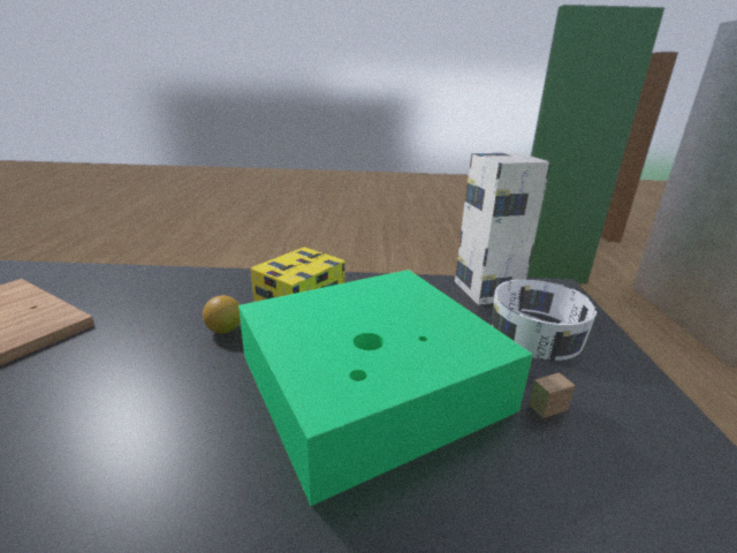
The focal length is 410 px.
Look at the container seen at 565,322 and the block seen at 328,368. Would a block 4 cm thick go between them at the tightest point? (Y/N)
Y
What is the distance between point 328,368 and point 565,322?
33 cm
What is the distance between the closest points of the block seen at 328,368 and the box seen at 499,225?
10 cm
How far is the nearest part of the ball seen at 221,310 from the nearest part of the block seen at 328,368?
4 cm
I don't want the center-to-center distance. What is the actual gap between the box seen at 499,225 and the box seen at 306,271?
17 cm
